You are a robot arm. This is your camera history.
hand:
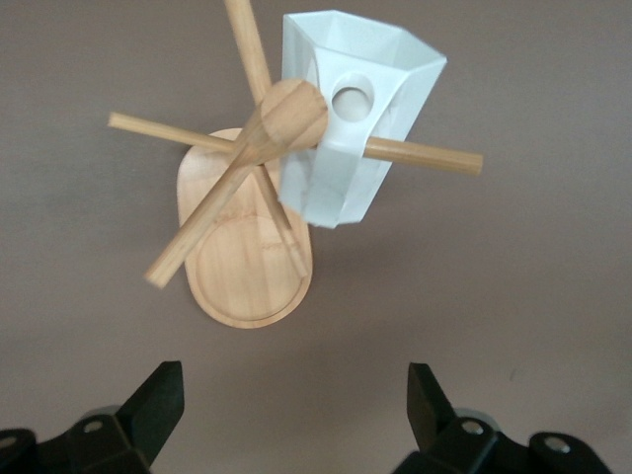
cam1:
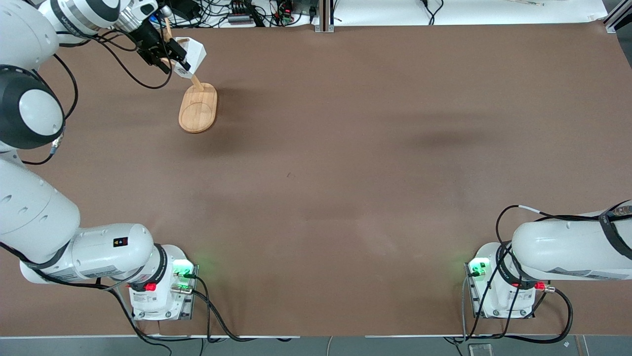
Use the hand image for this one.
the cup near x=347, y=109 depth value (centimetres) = 15.9
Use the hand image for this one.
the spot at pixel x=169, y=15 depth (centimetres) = 37.7
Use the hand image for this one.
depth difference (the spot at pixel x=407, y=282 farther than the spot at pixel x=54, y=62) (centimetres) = 13.7
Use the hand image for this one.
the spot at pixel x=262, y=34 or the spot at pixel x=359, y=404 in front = spot at pixel x=262, y=34
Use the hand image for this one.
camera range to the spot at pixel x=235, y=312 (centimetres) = 43.2
